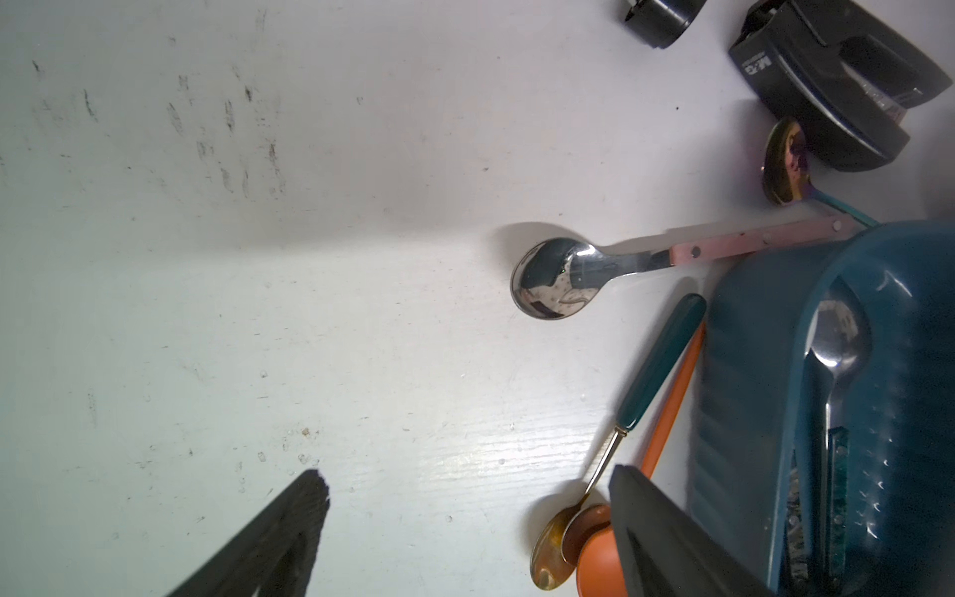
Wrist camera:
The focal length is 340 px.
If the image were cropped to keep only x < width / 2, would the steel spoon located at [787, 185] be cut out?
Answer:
yes
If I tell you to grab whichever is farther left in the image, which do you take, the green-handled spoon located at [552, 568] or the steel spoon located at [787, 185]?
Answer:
the green-handled spoon
